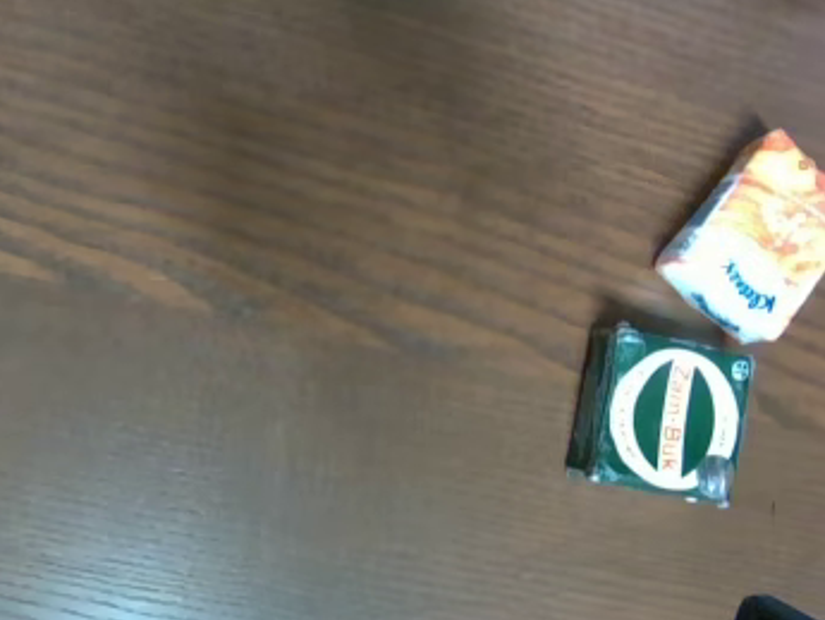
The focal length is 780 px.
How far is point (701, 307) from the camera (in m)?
0.33
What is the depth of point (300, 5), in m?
0.33
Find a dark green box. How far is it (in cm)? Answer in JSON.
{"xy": [658, 429], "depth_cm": 30.9}
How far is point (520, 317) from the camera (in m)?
0.33
